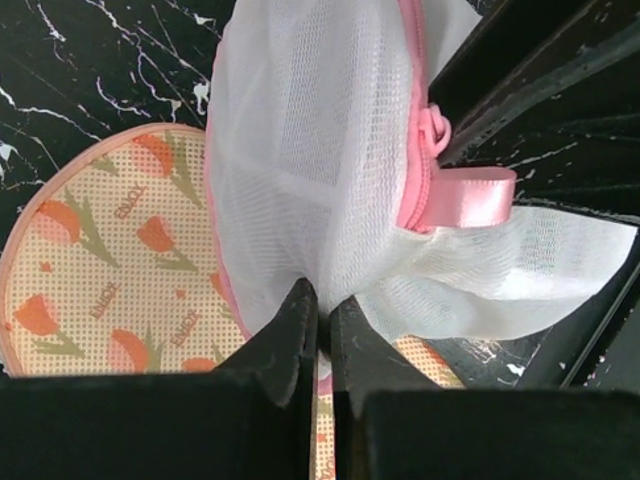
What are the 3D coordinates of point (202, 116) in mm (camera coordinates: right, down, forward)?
(-75, -79, 330)

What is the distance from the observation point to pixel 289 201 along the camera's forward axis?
140mm

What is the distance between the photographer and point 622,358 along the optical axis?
0.361 meters

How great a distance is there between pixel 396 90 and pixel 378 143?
1.3 centimetres

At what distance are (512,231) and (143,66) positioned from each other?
0.264 meters

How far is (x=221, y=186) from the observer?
185 millimetres

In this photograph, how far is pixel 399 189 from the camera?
113 millimetres

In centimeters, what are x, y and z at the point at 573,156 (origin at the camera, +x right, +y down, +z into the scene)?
(5.2, -1.7, 10.2)

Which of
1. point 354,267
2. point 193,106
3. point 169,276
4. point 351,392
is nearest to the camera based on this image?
point 351,392

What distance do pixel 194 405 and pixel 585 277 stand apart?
0.179 m

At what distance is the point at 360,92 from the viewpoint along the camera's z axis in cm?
11.5

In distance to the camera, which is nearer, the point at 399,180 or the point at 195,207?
the point at 399,180

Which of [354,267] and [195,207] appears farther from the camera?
[195,207]

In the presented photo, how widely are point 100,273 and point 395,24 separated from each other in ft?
0.779

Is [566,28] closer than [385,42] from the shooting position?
Yes

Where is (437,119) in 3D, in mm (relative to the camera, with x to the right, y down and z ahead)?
(26, -27, 113)

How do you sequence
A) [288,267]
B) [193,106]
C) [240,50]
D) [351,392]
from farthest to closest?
[193,106] > [240,50] > [288,267] > [351,392]

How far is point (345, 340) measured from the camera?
9.7cm

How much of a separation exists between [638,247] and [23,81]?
438 millimetres

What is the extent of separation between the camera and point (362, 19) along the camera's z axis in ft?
0.388

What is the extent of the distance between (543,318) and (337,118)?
0.119m

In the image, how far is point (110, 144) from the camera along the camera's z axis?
0.292 meters

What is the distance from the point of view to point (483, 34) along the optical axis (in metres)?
0.117
